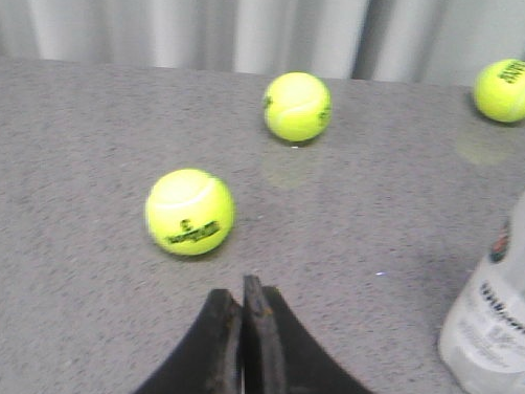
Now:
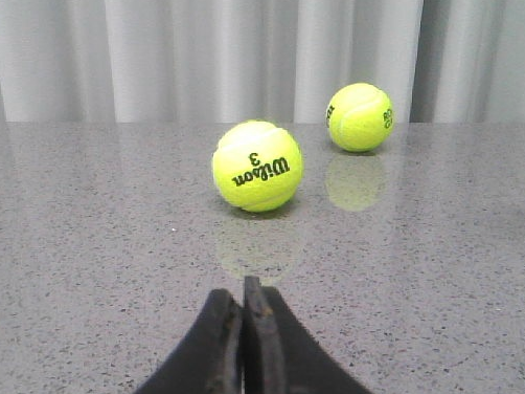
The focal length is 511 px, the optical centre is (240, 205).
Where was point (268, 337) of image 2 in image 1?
on the gripper
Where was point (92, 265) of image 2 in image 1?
[34, 337]
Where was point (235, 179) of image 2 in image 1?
[168, 238]
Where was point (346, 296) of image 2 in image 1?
hidden
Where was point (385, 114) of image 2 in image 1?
[321, 114]
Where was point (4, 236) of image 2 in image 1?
out of view
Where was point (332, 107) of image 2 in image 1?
[269, 100]
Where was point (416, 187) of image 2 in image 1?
[337, 208]
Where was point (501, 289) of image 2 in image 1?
[378, 374]
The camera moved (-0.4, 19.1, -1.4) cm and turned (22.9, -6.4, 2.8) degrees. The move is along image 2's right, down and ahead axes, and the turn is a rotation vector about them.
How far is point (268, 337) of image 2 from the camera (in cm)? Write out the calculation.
Same point in image 1: it moves with the camera, so can't triangulate
Depth by eye: about 9.1 cm
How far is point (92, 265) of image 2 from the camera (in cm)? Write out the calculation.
Same point in image 1: (34, 337)
Lens distortion: small
Without the rotation = (34, 337) rotated by (-22.9, 6.4, -2.8) degrees = (75, 595)
Disparity in y = 595 - 265 = 330 px
Pixels from centre = 595 - 205 = 390 px
Depth = (focal length * move down - pixels from centre * move ahead) / disparity = (511 * 19.1 - 390 * (-1.4)) / 330 = (9760.1 - (-546)) / 330 = 10306.1 / 330 = 31.2 cm
